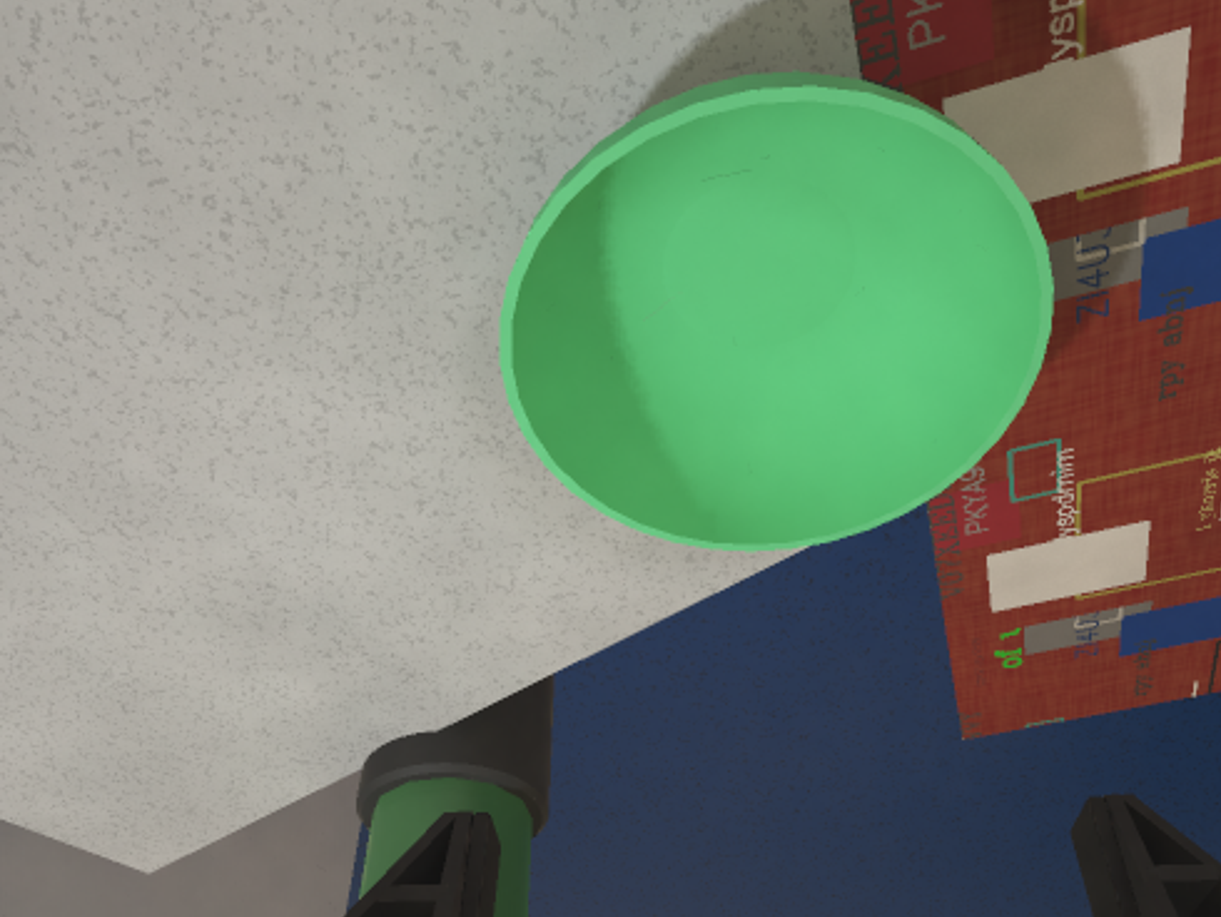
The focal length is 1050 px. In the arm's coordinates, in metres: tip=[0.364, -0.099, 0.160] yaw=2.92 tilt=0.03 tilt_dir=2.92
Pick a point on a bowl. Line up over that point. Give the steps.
Bowl: pixel (776, 312)
Where the gripper would land: (700, 104)
Error right in the image ~ 0.023 m
Error up in the image ~ -0.072 m
Image right, in the arm's axes = (cos(yaw), sin(yaw)) = (cos(2.92), sin(2.92)) = (-0.976, 0.220)
Image up, in the arm's axes = (-sin(yaw), cos(yaw)) = (-0.220, -0.976)
Move = error right * image right + error up * image up = 0.023 * (-0.976, 0.220) + (-0.072) * (-0.220, -0.976) = (-0.007, 0.075) m
Goal = tip + move = (0.364, -0.099) + (-0.007, 0.075) = (0.357, -0.024) m
Length of the move = sqrt((-0.007)**2 + 0.075**2) = 0.075 m
Lined up before moving (within 0.02 m)? 0.075 >= 0.02, so no
